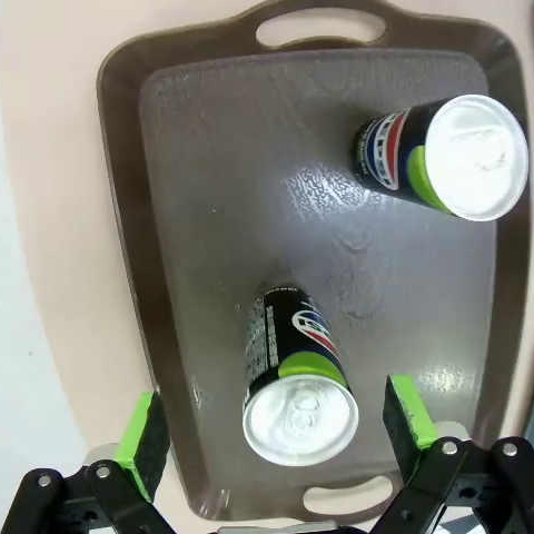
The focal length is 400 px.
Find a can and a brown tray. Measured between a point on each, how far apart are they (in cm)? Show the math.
Can: at (300, 411), depth ≈ 17.0 cm
Brown tray: at (228, 132), depth ≈ 25.0 cm
Difference in the image plane ≈ 15.5 cm
Depth difference = 25.0 - 17.0 = 8.0 cm
Distance = √(difference in the image plane² + depth difference²) = √(15.5² + 8.0²) = 17.4 cm
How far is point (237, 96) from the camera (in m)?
0.243
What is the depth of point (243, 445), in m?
0.323
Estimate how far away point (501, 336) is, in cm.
28.3
